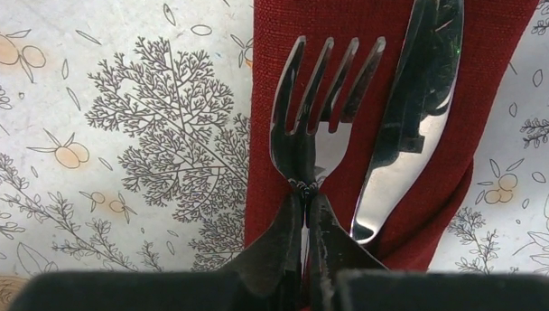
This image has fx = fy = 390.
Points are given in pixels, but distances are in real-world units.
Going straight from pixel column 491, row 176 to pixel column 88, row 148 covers 179 mm.
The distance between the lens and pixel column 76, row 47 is 151 mm.
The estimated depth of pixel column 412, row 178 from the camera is 151 mm.
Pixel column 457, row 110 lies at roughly 137 mm from the camera.
